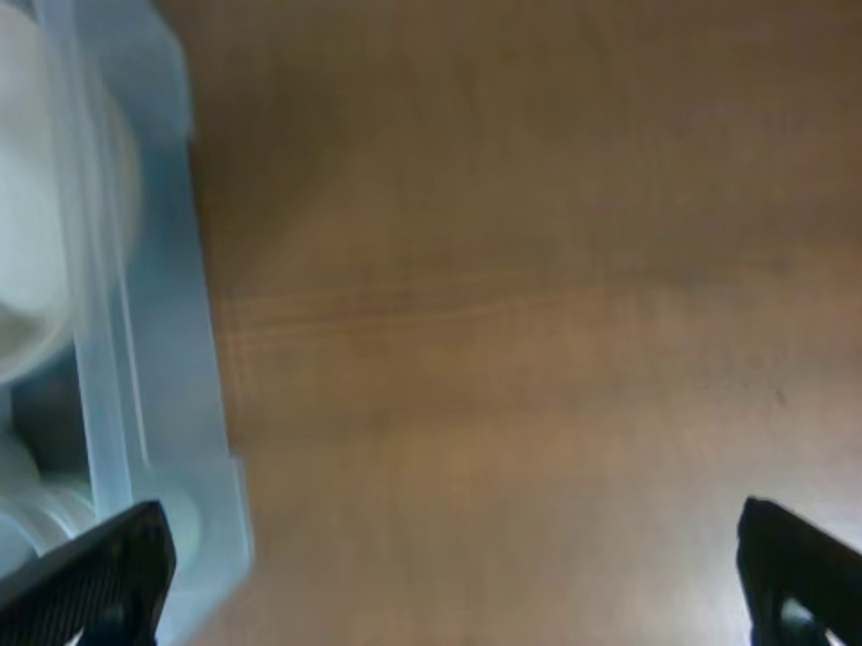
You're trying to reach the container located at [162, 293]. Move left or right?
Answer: left
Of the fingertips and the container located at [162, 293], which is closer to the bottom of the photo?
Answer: the fingertips
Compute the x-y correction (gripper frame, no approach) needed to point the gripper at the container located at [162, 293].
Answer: 18 cm to the left / 6 cm down
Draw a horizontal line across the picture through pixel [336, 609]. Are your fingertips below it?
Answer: no
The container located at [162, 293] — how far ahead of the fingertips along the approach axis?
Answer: 26 cm
